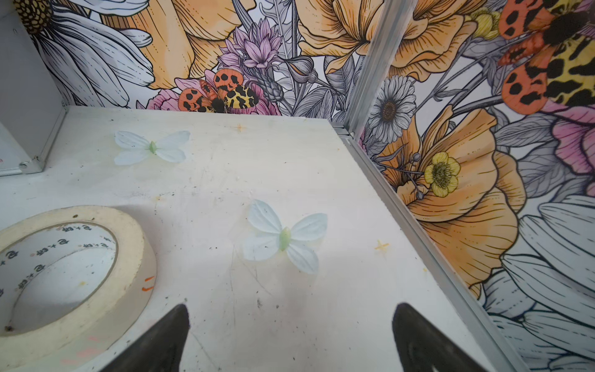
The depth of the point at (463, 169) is 30.2 centimetres.
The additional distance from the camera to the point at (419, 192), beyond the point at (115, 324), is 22.4 centimetres.
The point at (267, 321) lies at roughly 18.8 centimetres from the camera.
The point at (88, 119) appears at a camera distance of 33.4 centimetres.
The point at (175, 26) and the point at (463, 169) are 48.5 centimetres apart.
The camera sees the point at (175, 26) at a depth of 33.0 centimetres.
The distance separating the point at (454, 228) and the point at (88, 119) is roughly 59.6 centimetres.
